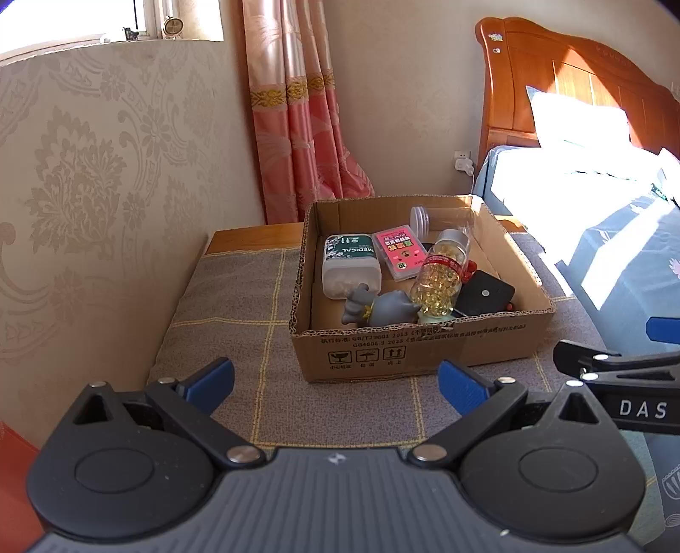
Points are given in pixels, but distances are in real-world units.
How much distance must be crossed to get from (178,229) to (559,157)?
1.404m

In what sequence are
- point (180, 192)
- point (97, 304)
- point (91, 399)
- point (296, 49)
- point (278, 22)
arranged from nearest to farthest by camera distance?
point (91, 399)
point (97, 304)
point (180, 192)
point (278, 22)
point (296, 49)

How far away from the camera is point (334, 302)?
363 millimetres

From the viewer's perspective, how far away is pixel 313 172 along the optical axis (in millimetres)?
901

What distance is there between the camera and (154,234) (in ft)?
1.181

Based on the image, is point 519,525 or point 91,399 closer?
point 519,525

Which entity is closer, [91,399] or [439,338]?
[91,399]

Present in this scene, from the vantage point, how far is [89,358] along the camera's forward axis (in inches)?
8.78

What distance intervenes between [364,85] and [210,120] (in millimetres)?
931

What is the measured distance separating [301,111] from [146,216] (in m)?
0.601

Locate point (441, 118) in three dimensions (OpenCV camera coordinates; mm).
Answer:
(491, -787, 1273)

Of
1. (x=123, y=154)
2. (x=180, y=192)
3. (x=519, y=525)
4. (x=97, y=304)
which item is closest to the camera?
(x=519, y=525)

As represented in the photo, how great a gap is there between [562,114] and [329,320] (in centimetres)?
143.1

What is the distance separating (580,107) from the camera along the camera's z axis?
961mm

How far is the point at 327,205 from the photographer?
1.445 ft

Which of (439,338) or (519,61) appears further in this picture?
(519,61)

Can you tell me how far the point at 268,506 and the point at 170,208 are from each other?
450 mm

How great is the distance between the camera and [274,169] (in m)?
0.868

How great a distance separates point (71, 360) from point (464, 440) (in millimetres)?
294

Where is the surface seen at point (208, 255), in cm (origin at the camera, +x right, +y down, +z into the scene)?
(-20.7, -5.1, 48.1)

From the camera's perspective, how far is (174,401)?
78mm

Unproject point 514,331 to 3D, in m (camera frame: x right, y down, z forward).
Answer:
(0.166, 0.042, 0.262)

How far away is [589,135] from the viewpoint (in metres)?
0.974
